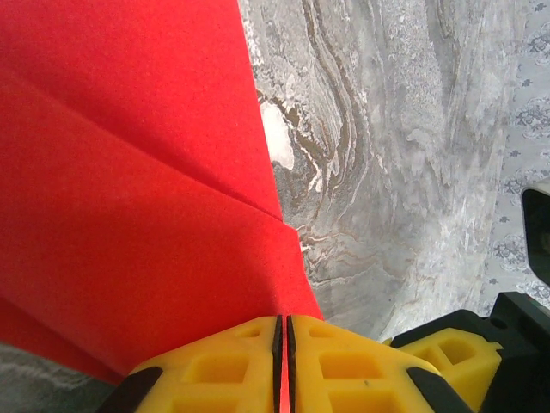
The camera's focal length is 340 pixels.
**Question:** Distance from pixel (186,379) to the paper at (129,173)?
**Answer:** 3.9 cm

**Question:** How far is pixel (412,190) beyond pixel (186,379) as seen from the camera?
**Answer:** 13.3 cm

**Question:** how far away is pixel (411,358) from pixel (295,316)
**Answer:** 3.0 cm

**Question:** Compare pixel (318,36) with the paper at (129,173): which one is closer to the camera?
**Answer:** the paper at (129,173)

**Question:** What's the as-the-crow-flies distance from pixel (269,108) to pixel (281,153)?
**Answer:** 1.3 cm

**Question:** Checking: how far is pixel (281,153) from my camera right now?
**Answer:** 9.5 cm

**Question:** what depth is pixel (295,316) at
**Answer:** 8.7 cm

